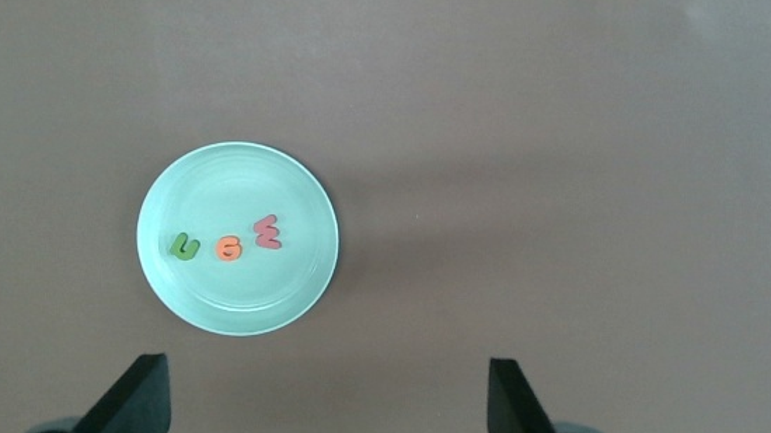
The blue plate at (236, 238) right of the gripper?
no
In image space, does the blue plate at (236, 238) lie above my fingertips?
yes
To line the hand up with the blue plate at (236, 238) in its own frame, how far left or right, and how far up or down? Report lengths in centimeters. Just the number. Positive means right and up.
-12.3, -5.5
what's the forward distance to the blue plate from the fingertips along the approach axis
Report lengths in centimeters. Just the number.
39.3
